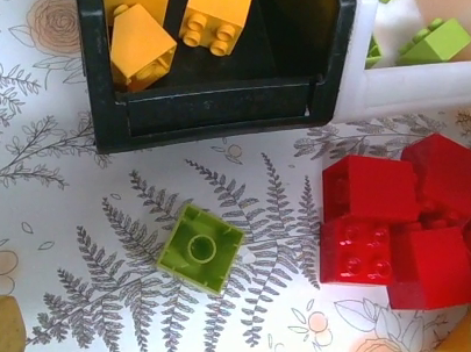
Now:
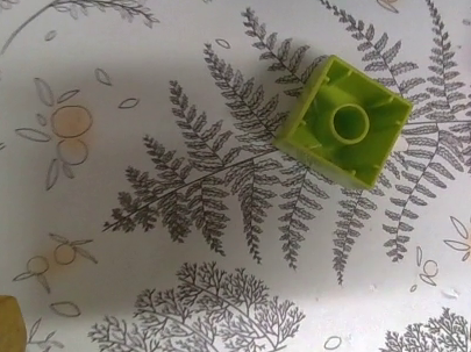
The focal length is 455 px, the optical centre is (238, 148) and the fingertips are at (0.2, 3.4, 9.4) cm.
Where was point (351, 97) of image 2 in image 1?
[203, 229]
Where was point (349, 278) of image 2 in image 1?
out of view
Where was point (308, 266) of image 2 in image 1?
out of view
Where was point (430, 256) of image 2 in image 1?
[279, 340]
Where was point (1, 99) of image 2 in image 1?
out of view
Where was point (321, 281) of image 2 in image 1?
out of view
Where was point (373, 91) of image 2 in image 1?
[217, 224]
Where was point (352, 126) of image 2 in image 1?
[205, 250]
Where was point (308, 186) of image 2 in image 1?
[183, 295]
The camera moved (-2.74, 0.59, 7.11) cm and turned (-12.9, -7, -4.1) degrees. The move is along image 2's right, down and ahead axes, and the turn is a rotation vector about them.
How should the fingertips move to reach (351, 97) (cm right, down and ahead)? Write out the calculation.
Same point in image 1: (203, 229)
Lens distortion: small
Corrected for the turn = (203, 229) rotated by (12.9, 7, 4.1) degrees = (257, 125)
Disparity in x = 257 − 351 = -94 px
Pixels from centre = 257 − 238 = 19 px
Depth = (focal length × move right − pixels from centre × move ahead) / disparity = (455 × (-2.74) − 19 × 7.11) / (-94) = (-1246.7 − 135.09) / (-94) = -1381.79 / (-94) = 14.7 cm
Right of the camera = (x − centre x) × depth / focal length = (351 − 238) × 14.7 / 455 = 3.7 cm
Down from the camera = (y − centre y) × depth / focal length = (97 − 148) × 14.7 / 455 = -1.6 cm
Offset = (right, down, depth) − fingertips = (3.7, -1.6, 14.7) − (0.2, 3.4, 9.4) = (3.5, -5.0, 5.3) cm
Between the fingers? no
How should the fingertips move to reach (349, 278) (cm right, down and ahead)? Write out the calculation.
Same point in image 1: out of view, so can't triangulate
Estimated depth ≈ 16.1 cm
Right of the camera = (x − centre x) × depth / focal length = (349 − 238) × 16.1 / 455 = 3.9 cm
Down from the camera = (y − centre y) × depth / focal length = (278 − 148) × 16.1 / 455 = 4.6 cm
Offset = (right, down, depth) − fingertips = (3.9, 4.6, 16.1) − (0.2, 3.4, 9.4) = (3.7, 1.2, 6.7) cm
Between the fingers? no
